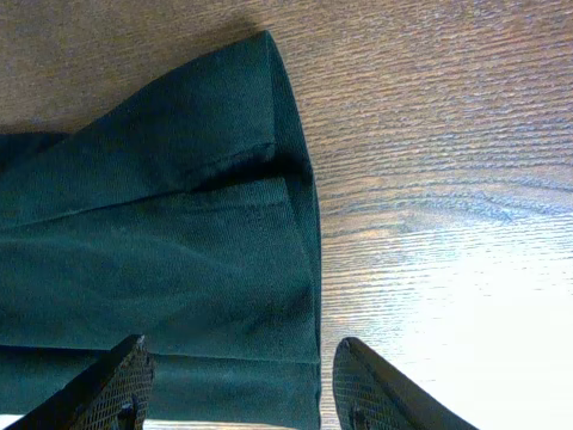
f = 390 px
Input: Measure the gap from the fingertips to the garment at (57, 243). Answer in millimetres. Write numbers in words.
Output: one hundred fifty-two millimetres
